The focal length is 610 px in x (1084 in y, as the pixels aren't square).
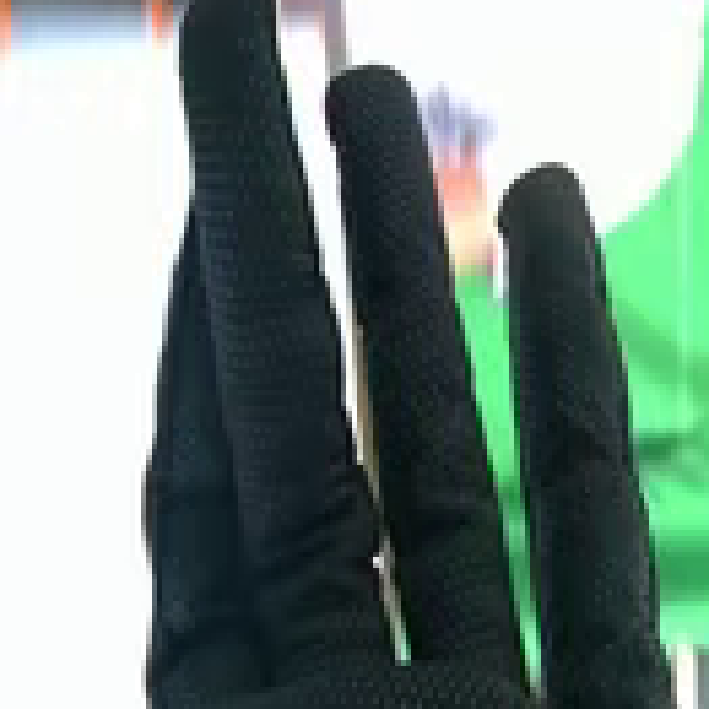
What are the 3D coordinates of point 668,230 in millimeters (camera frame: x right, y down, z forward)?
(709, -159, 1318)

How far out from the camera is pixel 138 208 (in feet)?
0.84

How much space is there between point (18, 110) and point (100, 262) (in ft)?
0.13

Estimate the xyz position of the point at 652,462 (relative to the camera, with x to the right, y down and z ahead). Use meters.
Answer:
(0.738, 0.151, 1.444)

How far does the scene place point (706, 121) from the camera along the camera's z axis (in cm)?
124.4

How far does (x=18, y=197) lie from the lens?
0.20 m

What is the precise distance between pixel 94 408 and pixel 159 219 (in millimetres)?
59

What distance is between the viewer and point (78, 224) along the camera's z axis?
226 mm

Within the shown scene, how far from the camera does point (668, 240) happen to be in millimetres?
1324

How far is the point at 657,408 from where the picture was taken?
1.42 meters

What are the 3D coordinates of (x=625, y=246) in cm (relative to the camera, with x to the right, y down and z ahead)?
(62.2, -14.0, 135.2)

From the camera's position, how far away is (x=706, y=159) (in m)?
1.26

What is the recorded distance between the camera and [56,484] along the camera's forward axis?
0.21 m

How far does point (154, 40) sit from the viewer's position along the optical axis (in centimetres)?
27.0

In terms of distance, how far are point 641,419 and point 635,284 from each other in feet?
0.66
